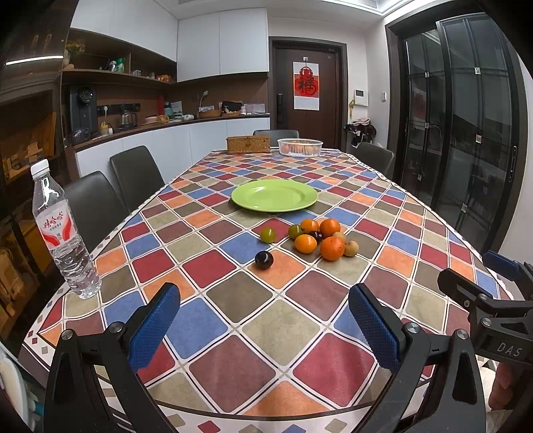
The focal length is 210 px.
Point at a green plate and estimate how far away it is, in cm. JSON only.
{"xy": [270, 194], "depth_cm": 54.6}
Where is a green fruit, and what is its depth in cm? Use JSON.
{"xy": [295, 230], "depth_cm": 35.9}
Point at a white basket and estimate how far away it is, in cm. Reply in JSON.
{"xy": [289, 146], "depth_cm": 101.3}
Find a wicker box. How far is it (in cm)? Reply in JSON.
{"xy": [250, 143], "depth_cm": 112.0}
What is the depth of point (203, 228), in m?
0.411
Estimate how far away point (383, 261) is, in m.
0.303
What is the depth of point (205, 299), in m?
0.252
